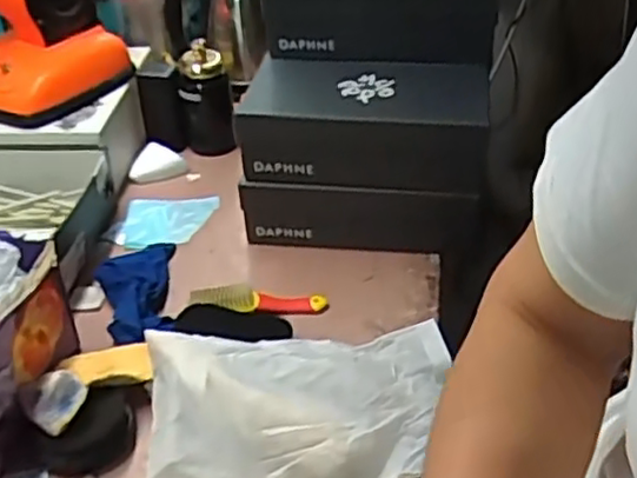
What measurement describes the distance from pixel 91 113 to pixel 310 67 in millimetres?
316

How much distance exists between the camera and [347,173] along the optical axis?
3.090ft

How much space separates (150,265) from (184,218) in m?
0.119

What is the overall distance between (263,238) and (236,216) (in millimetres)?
83

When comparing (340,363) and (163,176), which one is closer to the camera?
(340,363)

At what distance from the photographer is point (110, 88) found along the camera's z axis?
1.199 metres

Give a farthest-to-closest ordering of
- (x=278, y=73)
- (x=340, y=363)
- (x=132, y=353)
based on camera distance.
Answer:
(x=278, y=73), (x=132, y=353), (x=340, y=363)

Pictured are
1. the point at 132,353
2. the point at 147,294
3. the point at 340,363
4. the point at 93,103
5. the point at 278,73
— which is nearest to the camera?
the point at 340,363

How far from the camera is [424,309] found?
0.916m

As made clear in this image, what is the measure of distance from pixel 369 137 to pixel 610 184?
611 mm

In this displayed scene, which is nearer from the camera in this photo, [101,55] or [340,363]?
[340,363]

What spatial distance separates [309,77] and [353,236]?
0.211 m

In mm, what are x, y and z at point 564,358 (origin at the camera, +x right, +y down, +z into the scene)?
(124, 60, 392)

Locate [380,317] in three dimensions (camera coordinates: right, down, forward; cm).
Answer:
(7.1, 8.9, 89.2)

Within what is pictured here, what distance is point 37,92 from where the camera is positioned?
3.616 ft

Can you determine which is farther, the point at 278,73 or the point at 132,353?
the point at 278,73

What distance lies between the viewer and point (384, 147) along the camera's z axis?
90.8 cm

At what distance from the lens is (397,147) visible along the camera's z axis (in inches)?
35.81

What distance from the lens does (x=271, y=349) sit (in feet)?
2.508

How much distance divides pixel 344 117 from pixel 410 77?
116 millimetres

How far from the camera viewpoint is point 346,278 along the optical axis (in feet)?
3.119

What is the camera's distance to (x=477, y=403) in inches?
14.62

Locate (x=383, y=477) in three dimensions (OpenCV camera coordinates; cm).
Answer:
(5.6, 20.6, 67.5)
